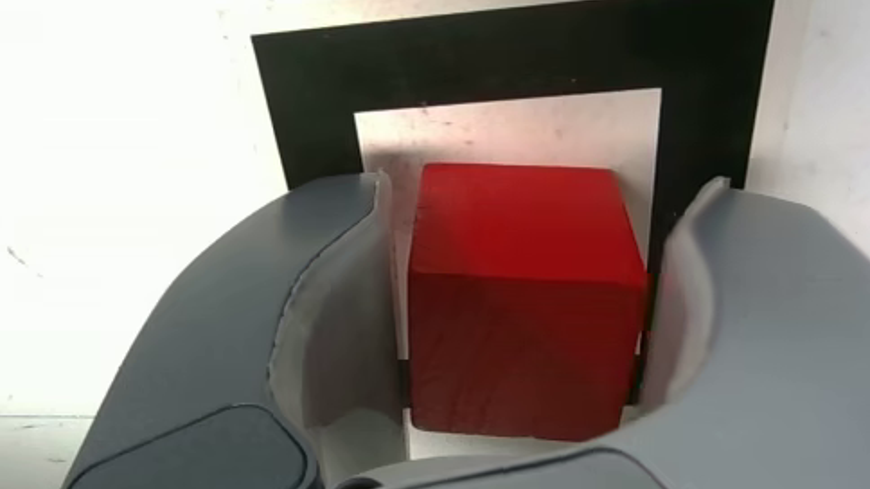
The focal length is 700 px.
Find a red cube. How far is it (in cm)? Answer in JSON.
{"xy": [525, 270], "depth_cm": 11.8}
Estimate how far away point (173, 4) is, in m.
0.138
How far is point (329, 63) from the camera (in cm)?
14.1
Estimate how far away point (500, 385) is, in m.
0.128
